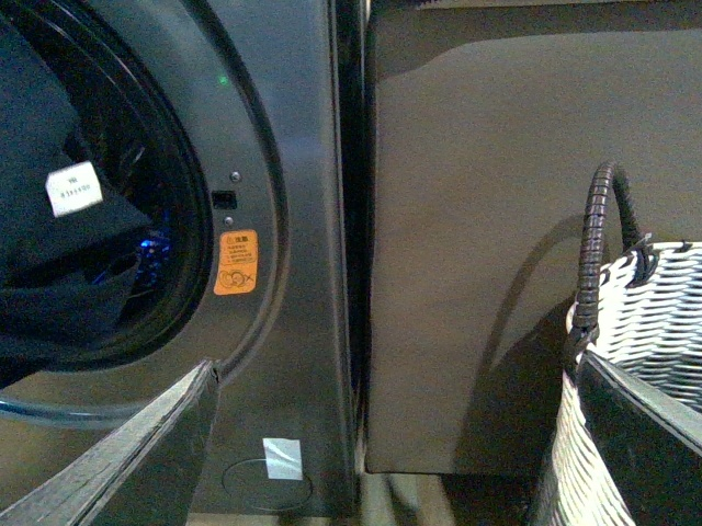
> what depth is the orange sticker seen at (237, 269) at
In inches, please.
Estimated at 13.4 inches.
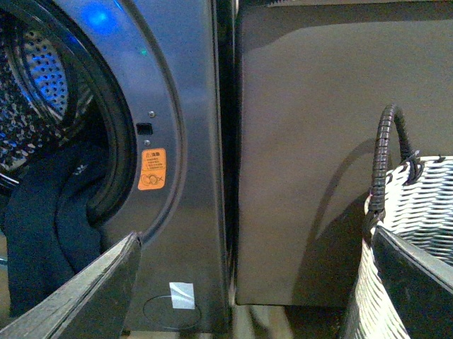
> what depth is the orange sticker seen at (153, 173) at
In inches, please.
Estimated at 13.4 inches.
